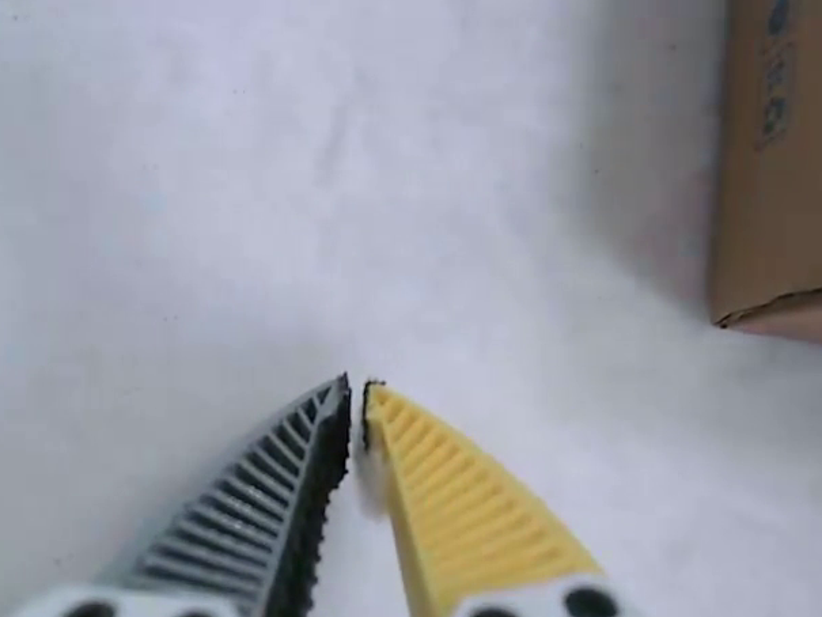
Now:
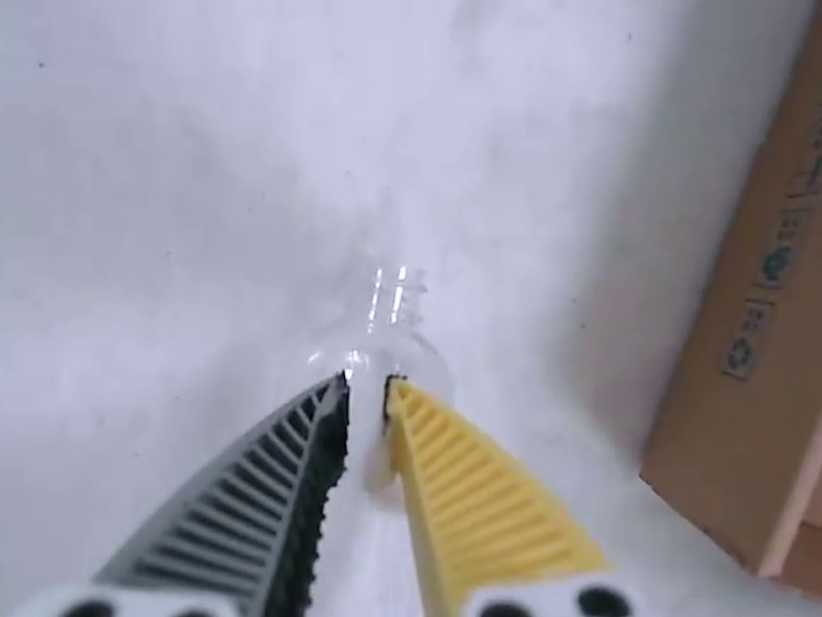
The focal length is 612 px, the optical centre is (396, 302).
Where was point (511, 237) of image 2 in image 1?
[495, 98]
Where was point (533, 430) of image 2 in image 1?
[572, 293]
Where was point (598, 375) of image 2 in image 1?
[629, 220]
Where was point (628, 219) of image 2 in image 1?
[613, 59]
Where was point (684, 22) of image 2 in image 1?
out of view
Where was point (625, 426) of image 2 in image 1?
[678, 270]
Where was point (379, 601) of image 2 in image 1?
hidden
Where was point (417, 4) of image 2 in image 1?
out of view
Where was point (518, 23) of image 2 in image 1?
out of view
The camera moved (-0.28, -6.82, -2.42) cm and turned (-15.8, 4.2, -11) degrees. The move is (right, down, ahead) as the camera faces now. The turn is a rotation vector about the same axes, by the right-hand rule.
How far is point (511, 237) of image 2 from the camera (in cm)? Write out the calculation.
Match in image 1: (495, 98)
Lens distortion: small
Corrected for the turn = (495, 98) rotated by (15.8, -4.2, 11) degrees = (519, -86)
Shift in y = -86 - 237 = -323 px
Pixels from centre = -86 - 302 = -388 px
Depth = (focal length × move down - pixels from centre × move ahead) / shift = (612 × (-6.82) - (-388) × (-2.42)) / (-323) = (-4173.84 - 938.96) / (-323) = -5112.8 / (-323) = 15.8 cm
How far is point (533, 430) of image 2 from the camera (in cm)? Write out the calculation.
Match in image 1: (572, 293)
Lens distortion: small
Corrected for the turn = (572, 293) rotated by (15.8, -4.2, 11) degrees = (545, 153)
Shift in y = 153 - 430 = -277 px
Pixels from centre = 153 - 302 = -149 px
Depth = (focal length × move down - pixels from centre × move ahead) / shift = (612 × (-6.82) - (-149) × (-2.42)) / (-277) = (-4173.84 - 360.58) / (-277) = -4534.42 / (-277) = 16.4 cm
